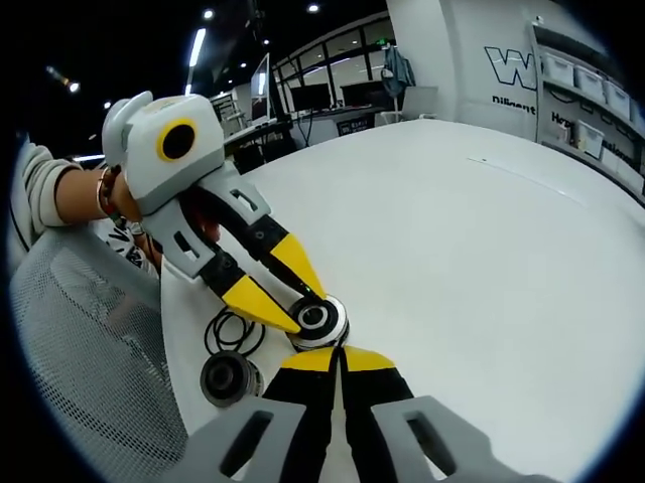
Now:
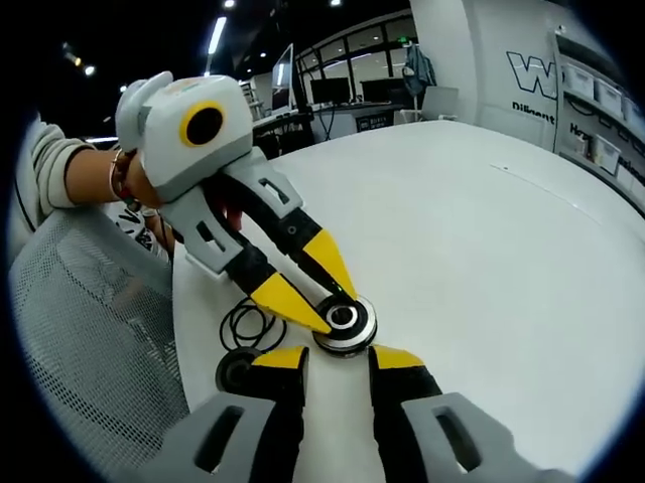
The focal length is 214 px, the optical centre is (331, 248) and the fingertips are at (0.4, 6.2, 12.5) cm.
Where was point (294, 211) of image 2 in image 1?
[262, 218]
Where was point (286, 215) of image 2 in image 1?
[255, 222]
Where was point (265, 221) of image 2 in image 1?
[236, 229]
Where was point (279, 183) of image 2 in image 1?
[249, 193]
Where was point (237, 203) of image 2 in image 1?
[211, 214]
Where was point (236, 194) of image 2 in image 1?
[210, 205]
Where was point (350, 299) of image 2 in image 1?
[319, 299]
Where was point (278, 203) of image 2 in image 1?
[248, 212]
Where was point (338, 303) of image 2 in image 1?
[309, 304]
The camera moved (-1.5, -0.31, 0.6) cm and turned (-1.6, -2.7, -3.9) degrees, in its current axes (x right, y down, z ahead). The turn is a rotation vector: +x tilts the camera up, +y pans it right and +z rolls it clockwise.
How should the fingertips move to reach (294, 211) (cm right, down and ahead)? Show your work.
In image 1: (262, 218)
Lens distortion: too large to triangulate
Estimated depth ≈ 13.3 cm
Right of the camera = (x - centre x) · depth / focal length = (294 - 331) · 13.3 / 214 = -2.3 cm
Down from the camera = (y - centre y) · depth / focal length = (211 - 248) · 13.3 / 214 = -2.3 cm
Offset = (right, down, depth) - fingertips = (-2.3, -2.3, 13.3) - (0.4, 6.2, 12.5) = (-2.7, -8.5, 0.8) cm
Between the fingers? no
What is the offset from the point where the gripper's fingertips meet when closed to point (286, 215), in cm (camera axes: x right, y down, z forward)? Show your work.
In image 1: (255, 222)
Lens distortion: too large to triangulate
Estimated depth ≈ 13.1 cm
Right of the camera = (x - centre x) · depth / focal length = (286 - 331) · 13.1 / 214 = -2.8 cm
Down from the camera = (y - centre y) · depth / focal length = (215 - 248) · 13.1 / 214 = -2.0 cm
Offset = (right, down, depth) - fingertips = (-2.8, -2.0, 13.1) - (0.4, 6.2, 12.5) = (-3.2, -8.2, 0.6) cm
Between the fingers? no
